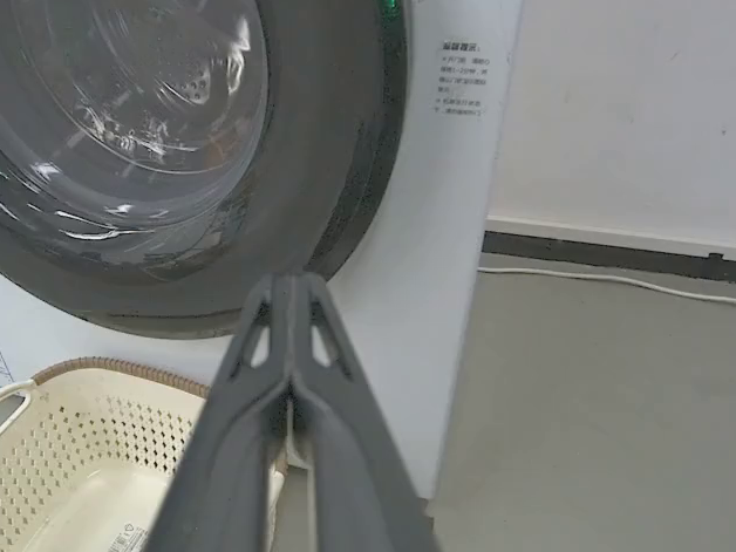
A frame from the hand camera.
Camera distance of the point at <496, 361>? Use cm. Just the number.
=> 86.3
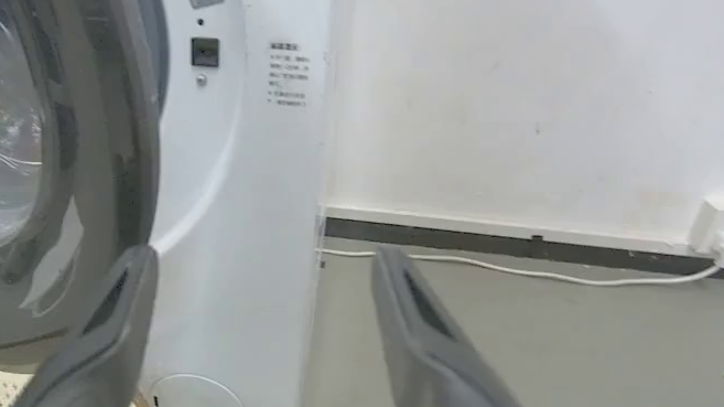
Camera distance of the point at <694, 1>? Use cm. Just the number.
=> 91.5
